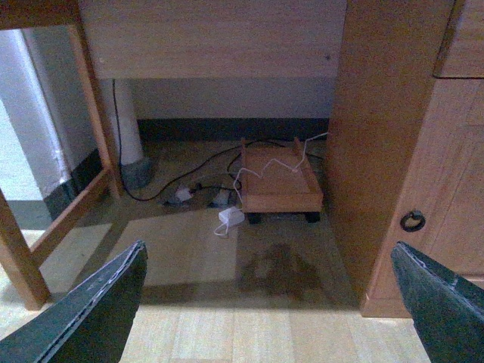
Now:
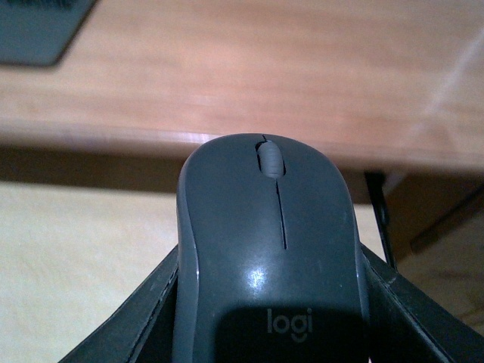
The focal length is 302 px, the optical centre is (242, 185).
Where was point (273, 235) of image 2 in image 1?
out of view
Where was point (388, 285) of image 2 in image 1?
on the gripper
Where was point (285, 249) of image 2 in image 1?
out of view
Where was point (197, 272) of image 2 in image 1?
moved
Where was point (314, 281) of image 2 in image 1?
moved
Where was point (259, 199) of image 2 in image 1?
out of view
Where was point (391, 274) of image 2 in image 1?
on the gripper
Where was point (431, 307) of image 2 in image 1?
on the gripper
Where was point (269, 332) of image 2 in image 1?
out of view
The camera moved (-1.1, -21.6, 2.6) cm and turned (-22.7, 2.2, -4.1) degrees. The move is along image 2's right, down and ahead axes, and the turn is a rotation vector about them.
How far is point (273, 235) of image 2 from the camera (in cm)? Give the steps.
Same point in image 1: out of view, so can't triangulate
Depth: about 8.0 cm
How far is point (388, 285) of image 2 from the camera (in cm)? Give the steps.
Same point in image 1: it moves with the camera, so can't triangulate
Depth: about 7.6 cm
